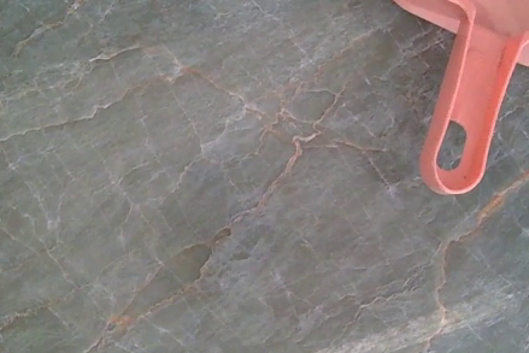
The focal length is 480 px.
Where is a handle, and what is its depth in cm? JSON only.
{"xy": [483, 57], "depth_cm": 20.6}
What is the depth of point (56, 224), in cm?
22.4
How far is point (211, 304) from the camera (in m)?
0.235
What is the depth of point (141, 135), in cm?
22.4
